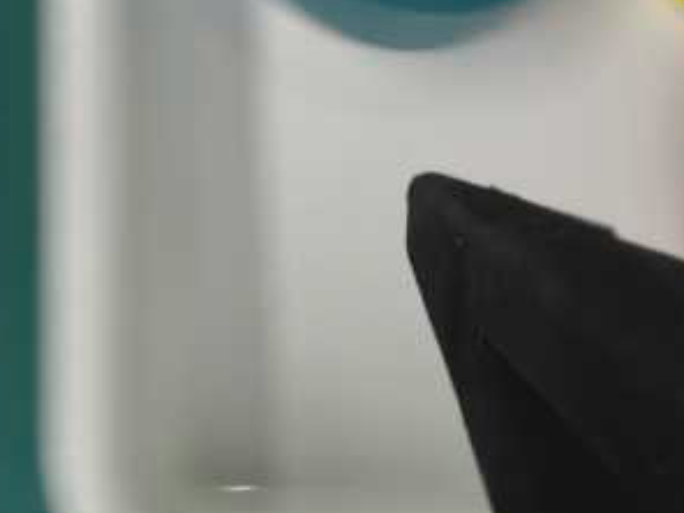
Prompt: Under 0.6 m from the camera, the spot at column 354, row 461?
Response: Yep.

Prompt: Need the farther of the spot at column 588, row 340 and the spot at column 1, row 130 from the camera.
Response: The spot at column 1, row 130.

Prompt: From the camera, how far is the spot at column 380, row 461?
Response: Roughly 0.257 m.

Prompt: Can you tell how far the spot at column 366, row 347 is from the camera?
Response: Roughly 0.261 m.

Prompt: What's the spatial distance between the spot at column 343, row 255 and the spot at column 354, row 461?
Response: Roughly 0.035 m.

